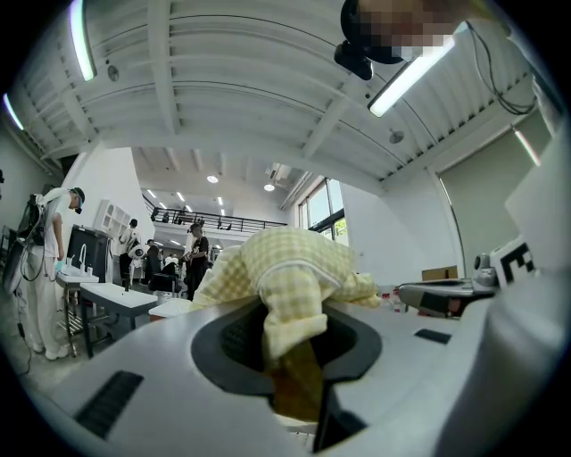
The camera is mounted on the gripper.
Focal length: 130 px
Input: Find the distance between the spot at (160,228) and the camera.
Output: The distance between the camera and the spot at (160,228) comes out to 5.12 m.
Input: Find the depth of the spot at (378,283).
Output: The spot at (378,283) is at a depth of 2.34 m.
Input: Is it more than 4 m from the camera to the spot at (351,138)?
Output: no
